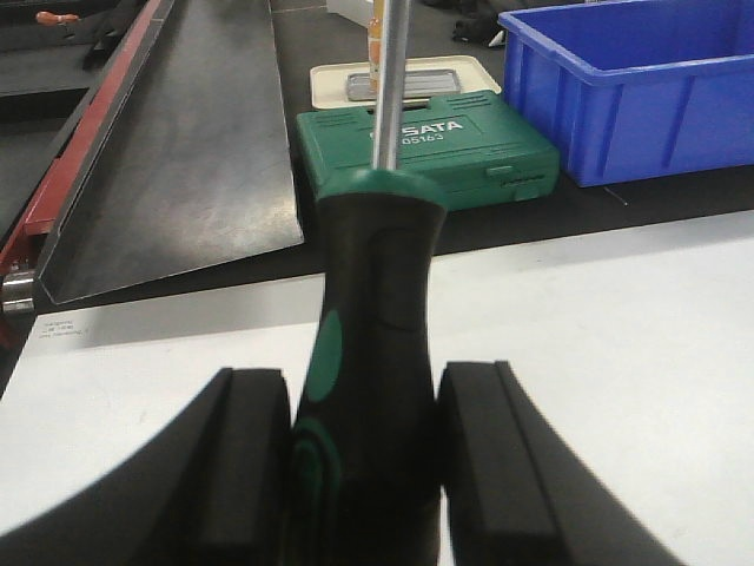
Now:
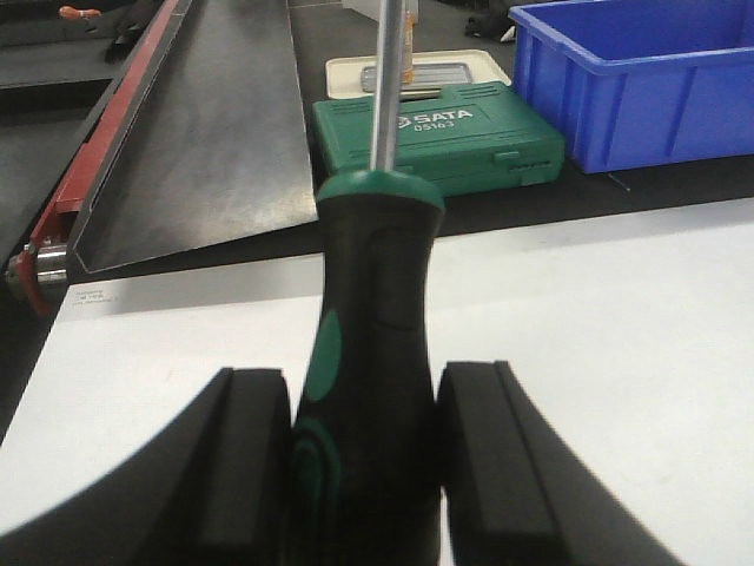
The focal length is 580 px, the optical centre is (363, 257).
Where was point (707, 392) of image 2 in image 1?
[717, 426]
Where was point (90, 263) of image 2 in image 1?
[57, 293]
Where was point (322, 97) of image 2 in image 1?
[306, 107]
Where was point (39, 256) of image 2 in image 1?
[5, 283]
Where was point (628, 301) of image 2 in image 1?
[630, 325]
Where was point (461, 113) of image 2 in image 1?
[450, 125]
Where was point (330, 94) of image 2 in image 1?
[315, 104]
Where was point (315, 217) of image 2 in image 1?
[298, 240]
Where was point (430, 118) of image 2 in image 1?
[419, 130]
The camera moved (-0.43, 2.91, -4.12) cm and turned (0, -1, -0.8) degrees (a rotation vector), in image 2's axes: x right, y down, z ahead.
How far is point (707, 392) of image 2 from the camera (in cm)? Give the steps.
Match in image 1: (717, 426)
Lens distortion: small
With the camera's turn undone = (717, 426) rotated by (0, 1, 0.8) degrees = (729, 433)
Shift in y = 433 - 392 = 41 px
Pixels from centre = 433 - 257 = 176 px
Depth = (focal length · move down - pixels from centre · move ahead) / shift = (580 · 2.91 - 176 · (-4.12)) / 41 = (1687.8 - (-725.12)) / 41 = 2412.92 / 41 = 58.9 cm
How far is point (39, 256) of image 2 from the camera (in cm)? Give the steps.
Match in image 1: (5, 283)
Lens distortion: small
With the camera's turn undone = (5, 283) rotated by (0, 1, 0.8) degrees = (19, 278)
Shift in y = 278 - 256 = 22 px
Pixels from centre = 278 - 257 = 21 px
Depth = (focal length · move down - pixels from centre · move ahead) / shift = (580 · 2.91 - 21 · (-4.12)) / 22 = (1687.8 - (-86.52)) / 22 = 1774.32 / 22 = 80.7 cm
